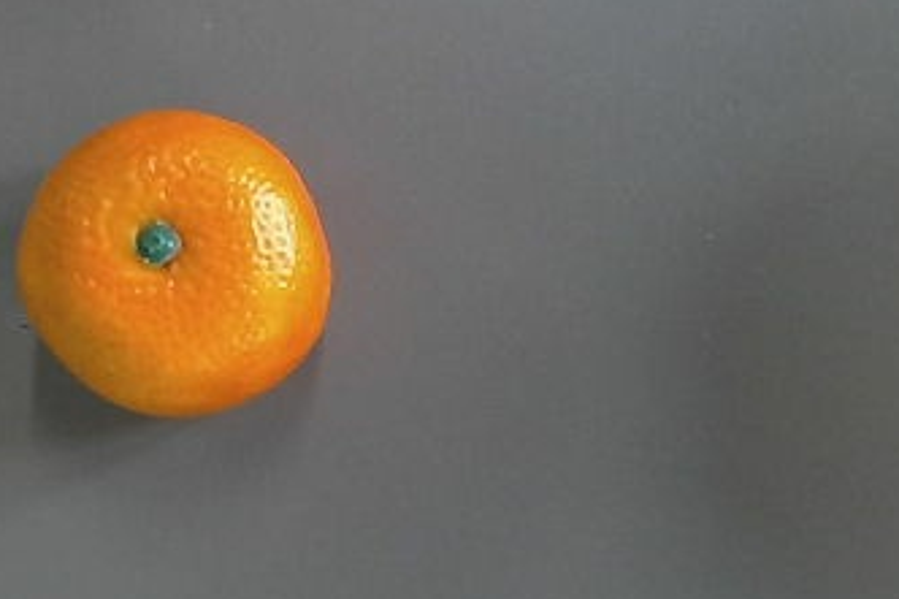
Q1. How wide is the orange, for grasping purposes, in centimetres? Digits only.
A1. 6.7

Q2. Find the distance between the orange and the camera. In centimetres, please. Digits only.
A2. 26.9

